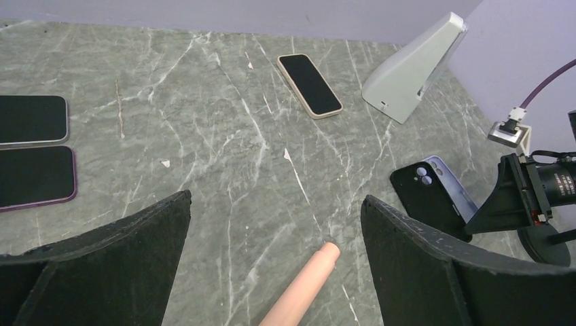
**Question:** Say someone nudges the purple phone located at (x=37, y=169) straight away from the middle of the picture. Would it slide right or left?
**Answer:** left

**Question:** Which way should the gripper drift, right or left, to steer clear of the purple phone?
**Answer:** right

